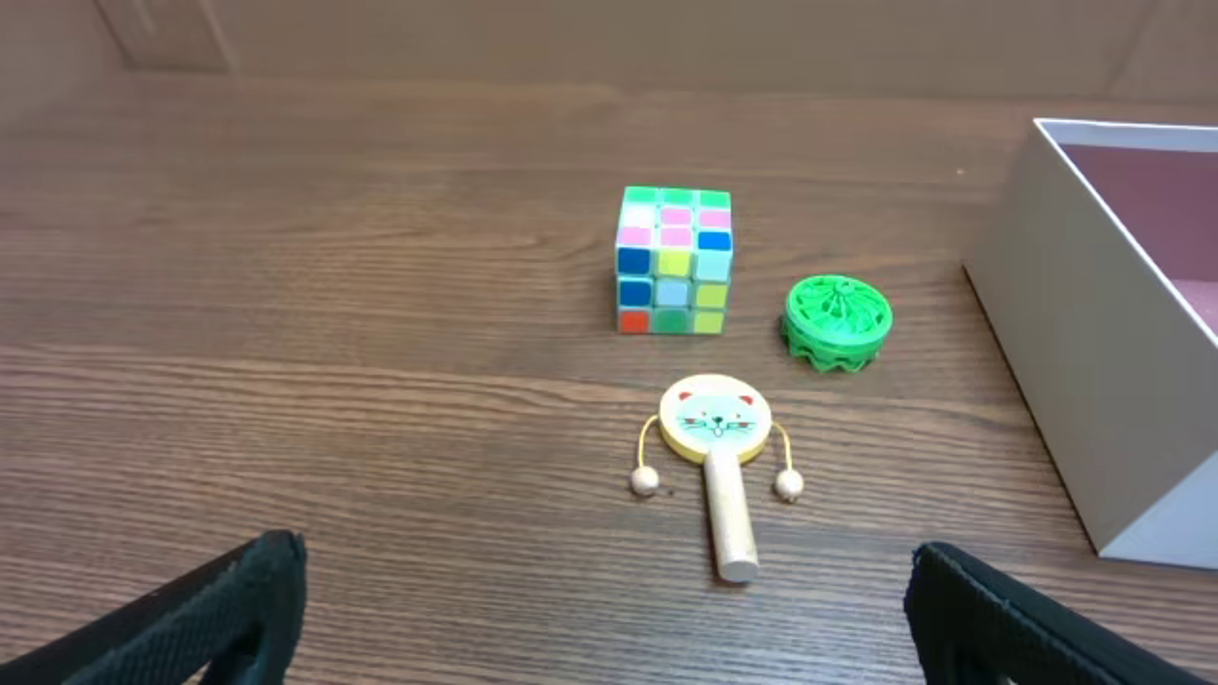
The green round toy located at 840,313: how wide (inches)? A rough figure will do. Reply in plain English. For the green round toy located at 840,313, the width is 2 inches.
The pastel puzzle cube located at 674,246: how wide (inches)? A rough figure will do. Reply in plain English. For the pastel puzzle cube located at 674,246, the width is 2 inches.
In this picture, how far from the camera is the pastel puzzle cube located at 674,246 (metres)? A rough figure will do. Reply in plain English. From the viewpoint of this photo, the pastel puzzle cube located at 674,246 is 0.30 metres away.
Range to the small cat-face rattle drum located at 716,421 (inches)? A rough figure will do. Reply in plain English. Measured from the camera, the small cat-face rattle drum located at 716,421 is 11 inches away.
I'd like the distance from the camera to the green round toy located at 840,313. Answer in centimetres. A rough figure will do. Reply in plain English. Along the camera's viewing axis, the green round toy located at 840,313 is 31 centimetres out.
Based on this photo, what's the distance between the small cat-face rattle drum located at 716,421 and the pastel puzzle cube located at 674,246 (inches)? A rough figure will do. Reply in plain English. The 3D distance between the small cat-face rattle drum located at 716,421 and the pastel puzzle cube located at 674,246 comes to 3 inches.
